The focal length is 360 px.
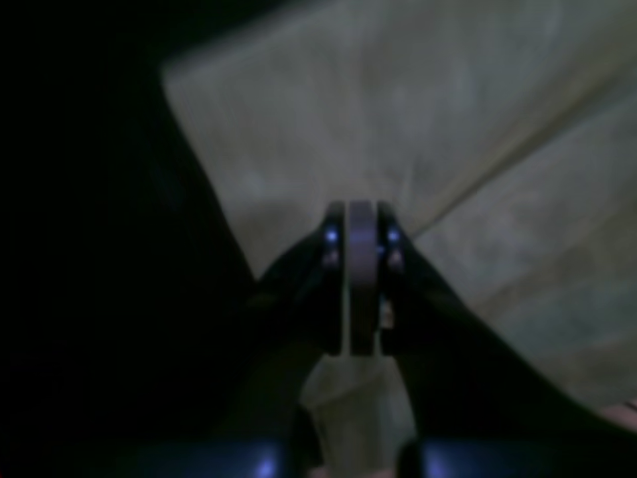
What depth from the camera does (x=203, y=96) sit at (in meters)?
0.14

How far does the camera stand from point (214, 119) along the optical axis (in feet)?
0.46

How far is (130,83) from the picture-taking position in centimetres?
14.3

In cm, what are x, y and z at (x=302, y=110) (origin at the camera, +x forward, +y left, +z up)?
(13.3, 0.5, 4.7)

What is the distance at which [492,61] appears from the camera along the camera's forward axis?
12.3 centimetres

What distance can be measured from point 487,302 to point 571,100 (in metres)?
0.08

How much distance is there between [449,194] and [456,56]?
49mm

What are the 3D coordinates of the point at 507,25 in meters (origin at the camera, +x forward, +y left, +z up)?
(0.121, -0.066, 0.075)

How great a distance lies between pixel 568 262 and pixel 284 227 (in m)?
0.11

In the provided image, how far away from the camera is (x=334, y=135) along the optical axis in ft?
0.44

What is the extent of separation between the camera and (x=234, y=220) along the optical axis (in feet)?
0.47

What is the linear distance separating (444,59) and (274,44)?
2.39 inches

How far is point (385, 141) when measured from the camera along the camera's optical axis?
131mm

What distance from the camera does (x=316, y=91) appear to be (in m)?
0.13

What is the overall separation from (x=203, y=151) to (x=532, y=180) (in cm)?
12.4

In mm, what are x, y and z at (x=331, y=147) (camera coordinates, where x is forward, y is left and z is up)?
(134, -5, 34)

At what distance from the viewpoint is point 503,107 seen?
125 mm

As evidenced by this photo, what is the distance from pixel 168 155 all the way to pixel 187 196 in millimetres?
17
